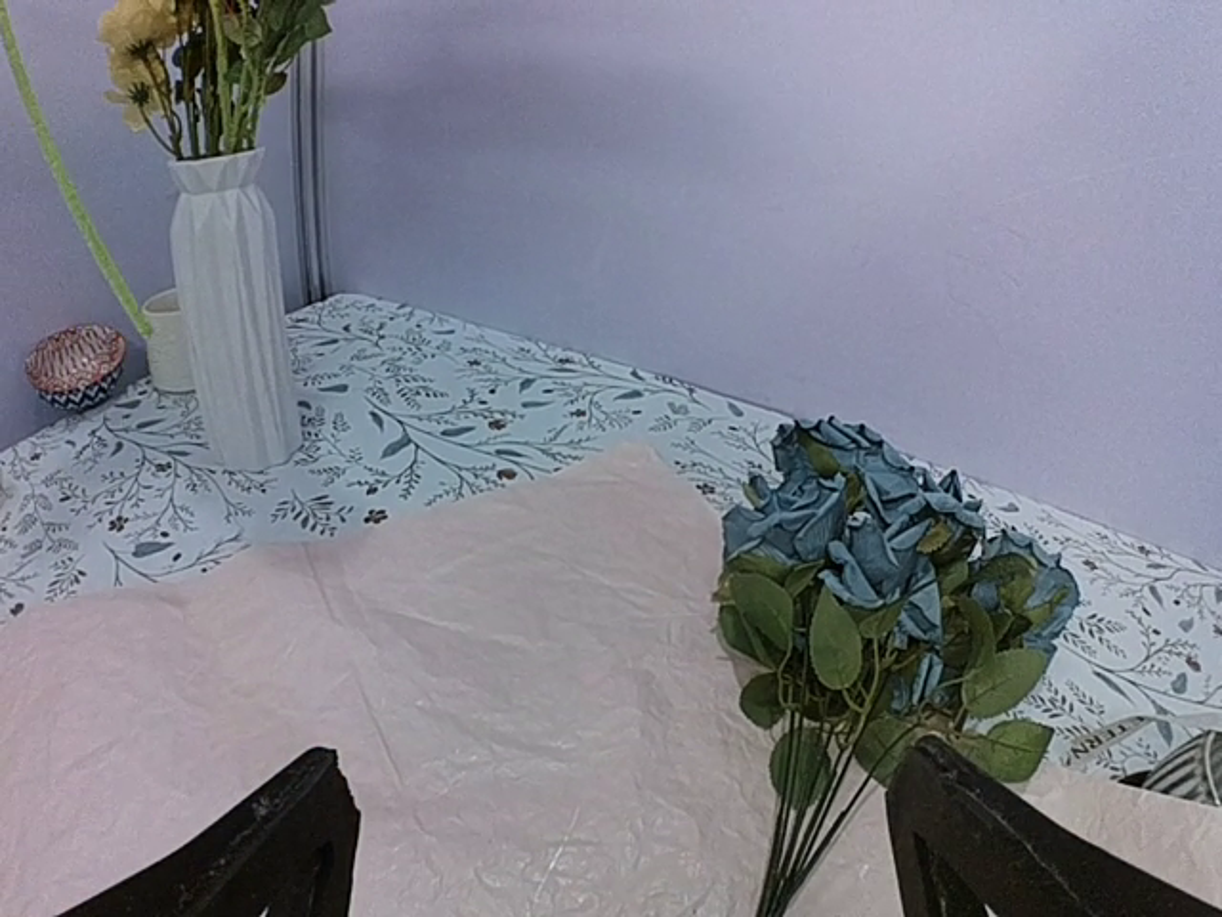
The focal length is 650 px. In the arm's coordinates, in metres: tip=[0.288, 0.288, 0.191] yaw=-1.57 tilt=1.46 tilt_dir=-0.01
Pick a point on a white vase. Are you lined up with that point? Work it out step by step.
White vase: pixel (222, 230)
Spot straight below the gripper: below the image
Error right in the image ≈ -0.258 m
Error up in the image ≈ 0.334 m
Image right, in the arm's axes = (cos(yaw), sin(yaw)) = (cos(-1.57), sin(-1.57)) = (0.001, -1.000)
Image up, in the arm's axes = (-sin(yaw), cos(yaw)) = (1.000, 0.001)
Move = error right × image right + error up × image up = -0.258 × (0.001, -1.000) + 0.334 × (1.000, 0.001) = (0.334, 0.258) m
New position = tip + move = (0.288, 0.288) + (0.334, 0.258) = (0.622, 0.546) m
Distance to move = √(0.334² + 0.258²) = 0.422 m
Lined up (within 0.02 m)? 0.422 ≥ 0.02, so no
